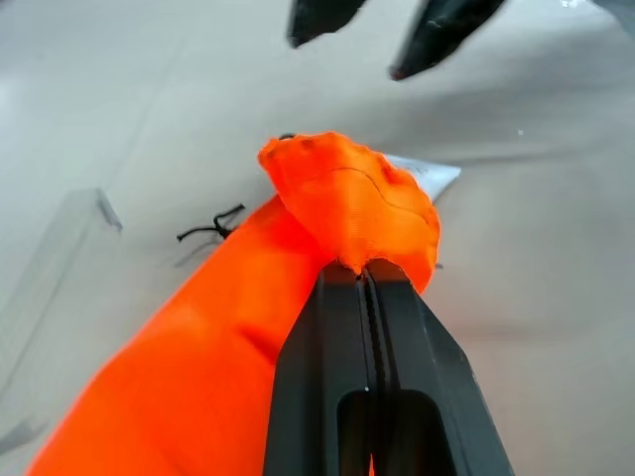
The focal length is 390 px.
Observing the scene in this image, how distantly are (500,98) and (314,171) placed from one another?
18.5 centimetres

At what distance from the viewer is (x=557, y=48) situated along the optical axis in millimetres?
275

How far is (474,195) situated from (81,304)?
0.668ft

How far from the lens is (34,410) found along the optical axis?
0.16 metres

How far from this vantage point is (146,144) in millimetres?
273

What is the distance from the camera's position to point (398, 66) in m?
0.14

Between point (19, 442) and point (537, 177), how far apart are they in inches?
10.27

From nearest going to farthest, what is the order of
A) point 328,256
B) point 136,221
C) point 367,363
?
point 367,363 → point 328,256 → point 136,221

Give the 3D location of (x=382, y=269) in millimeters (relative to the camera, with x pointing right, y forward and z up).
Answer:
(14, 84, -6)

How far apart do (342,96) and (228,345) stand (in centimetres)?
21.3

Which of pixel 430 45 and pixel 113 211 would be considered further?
pixel 113 211

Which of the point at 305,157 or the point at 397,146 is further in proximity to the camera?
the point at 397,146

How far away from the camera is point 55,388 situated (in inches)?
6.58

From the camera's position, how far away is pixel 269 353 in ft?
0.33

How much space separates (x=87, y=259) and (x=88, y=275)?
1.2 centimetres

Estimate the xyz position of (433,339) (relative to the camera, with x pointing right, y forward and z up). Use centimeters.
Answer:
(1.9, 6.6, -1.7)

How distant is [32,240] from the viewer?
229 millimetres

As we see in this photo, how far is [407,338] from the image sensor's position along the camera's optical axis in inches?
2.55

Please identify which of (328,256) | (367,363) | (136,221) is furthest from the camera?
(136,221)

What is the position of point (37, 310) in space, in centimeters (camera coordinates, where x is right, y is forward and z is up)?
(-14.2, 19.6, -3.6)

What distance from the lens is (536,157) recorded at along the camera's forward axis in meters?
0.21

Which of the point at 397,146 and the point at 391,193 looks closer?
the point at 391,193
